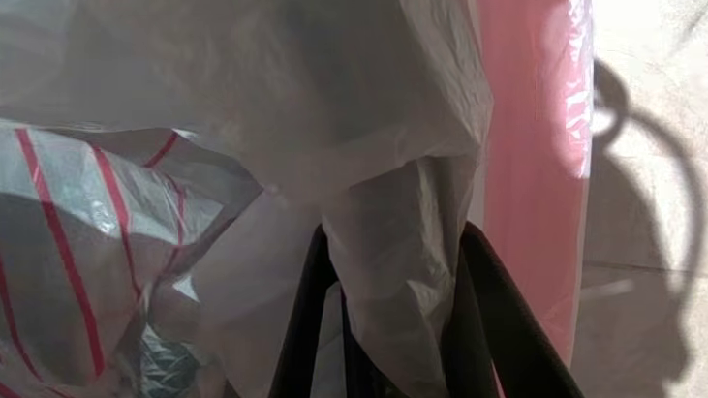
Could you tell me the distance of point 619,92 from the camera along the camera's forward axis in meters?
0.363

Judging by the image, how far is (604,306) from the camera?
1.349 feet

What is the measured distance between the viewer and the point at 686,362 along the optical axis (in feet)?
1.373

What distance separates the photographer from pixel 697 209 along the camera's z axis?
37.9 cm

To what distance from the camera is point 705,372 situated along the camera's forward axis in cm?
41.9

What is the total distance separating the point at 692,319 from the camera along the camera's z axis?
406mm

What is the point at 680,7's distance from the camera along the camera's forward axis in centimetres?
34.2

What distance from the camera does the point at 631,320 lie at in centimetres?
41.2

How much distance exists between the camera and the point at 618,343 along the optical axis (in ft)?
1.377
